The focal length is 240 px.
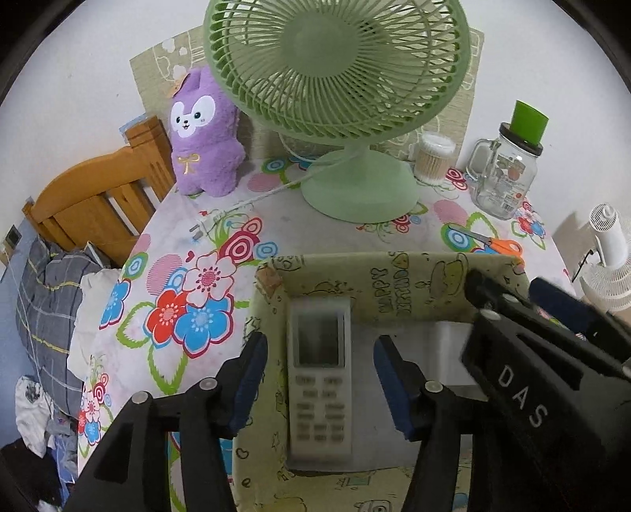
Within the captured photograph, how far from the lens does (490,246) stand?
0.27 m

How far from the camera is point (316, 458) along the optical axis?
142 millimetres

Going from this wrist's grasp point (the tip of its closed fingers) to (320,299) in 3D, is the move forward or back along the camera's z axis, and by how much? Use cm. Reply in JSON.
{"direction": "forward", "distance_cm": 4.6}

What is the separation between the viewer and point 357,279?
160 mm

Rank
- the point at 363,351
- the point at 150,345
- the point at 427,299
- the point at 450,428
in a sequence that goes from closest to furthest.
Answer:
the point at 450,428 < the point at 427,299 < the point at 363,351 < the point at 150,345

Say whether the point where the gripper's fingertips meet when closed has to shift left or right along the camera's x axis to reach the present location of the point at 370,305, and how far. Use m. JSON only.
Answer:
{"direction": "right", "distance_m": 0.041}

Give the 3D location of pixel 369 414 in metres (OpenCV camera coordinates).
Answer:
(0.042, 0.115, 0.174)

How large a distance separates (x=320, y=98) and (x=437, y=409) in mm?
202

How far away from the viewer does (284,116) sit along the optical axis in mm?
177

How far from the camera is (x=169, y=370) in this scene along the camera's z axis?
207mm

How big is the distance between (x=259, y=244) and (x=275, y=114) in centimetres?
15.7

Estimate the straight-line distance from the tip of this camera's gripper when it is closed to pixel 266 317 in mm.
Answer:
34

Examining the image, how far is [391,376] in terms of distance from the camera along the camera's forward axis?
0.276 feet

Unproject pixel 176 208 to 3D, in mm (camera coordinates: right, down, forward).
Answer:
(-244, -114, 353)

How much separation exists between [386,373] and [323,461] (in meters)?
0.12

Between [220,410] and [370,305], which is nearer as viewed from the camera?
[220,410]

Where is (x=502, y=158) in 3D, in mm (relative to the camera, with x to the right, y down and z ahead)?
(257, -164, 235)

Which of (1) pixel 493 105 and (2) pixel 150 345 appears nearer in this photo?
(2) pixel 150 345

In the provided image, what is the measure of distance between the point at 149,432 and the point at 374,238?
283 mm

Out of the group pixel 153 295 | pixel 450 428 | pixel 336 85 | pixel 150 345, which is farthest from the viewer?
pixel 153 295

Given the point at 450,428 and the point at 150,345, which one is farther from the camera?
the point at 150,345

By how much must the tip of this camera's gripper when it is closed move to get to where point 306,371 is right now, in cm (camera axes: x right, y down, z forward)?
(-0.8, 3.3, 3.1)

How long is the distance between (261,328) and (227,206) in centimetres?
26.8

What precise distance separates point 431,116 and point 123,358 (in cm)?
41.6

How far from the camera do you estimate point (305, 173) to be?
1.225 feet

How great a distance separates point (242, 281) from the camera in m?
0.26

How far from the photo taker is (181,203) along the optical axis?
36.0 centimetres
